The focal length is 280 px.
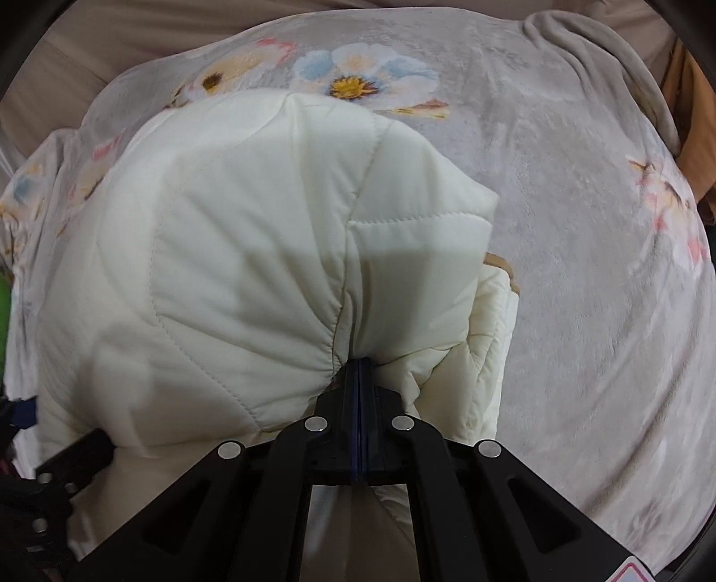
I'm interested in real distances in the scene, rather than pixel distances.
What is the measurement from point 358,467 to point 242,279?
63 millimetres

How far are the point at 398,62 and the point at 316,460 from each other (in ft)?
1.087

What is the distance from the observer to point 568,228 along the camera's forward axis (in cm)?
17.0

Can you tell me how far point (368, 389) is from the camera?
0.092m

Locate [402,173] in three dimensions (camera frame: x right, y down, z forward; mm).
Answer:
(15, -40, 82)

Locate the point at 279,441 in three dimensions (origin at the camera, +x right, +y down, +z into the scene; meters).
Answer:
(-0.021, 0.038, 0.065)

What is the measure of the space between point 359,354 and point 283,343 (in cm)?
3.1

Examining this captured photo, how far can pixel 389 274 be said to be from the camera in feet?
0.296

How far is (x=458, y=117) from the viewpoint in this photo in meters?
0.200

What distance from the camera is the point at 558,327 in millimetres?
142

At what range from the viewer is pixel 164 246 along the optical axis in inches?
2.66

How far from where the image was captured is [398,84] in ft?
0.673

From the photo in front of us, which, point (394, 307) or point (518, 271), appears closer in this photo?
point (394, 307)

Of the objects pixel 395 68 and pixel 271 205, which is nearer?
pixel 271 205

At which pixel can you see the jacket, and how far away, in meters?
(251,250), 0.077 meters

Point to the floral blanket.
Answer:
(581,268)

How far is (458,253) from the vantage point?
92 mm

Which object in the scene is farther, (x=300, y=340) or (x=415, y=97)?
(x=415, y=97)

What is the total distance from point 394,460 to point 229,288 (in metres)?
0.068
